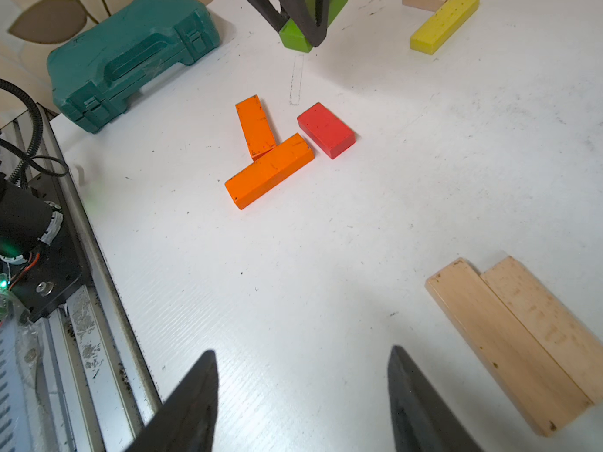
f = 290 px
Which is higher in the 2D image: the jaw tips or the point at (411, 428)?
the jaw tips

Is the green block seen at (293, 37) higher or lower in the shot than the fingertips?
higher

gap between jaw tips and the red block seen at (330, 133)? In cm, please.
22.6

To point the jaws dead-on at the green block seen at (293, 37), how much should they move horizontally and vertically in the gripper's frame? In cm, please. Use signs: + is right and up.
-0.4, 9.3

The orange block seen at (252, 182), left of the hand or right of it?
left

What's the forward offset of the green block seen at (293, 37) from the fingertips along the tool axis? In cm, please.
22.7

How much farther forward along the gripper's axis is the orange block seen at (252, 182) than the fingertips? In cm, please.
19.8

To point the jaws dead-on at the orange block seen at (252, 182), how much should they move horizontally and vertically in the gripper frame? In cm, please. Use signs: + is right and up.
-4.3, -2.4

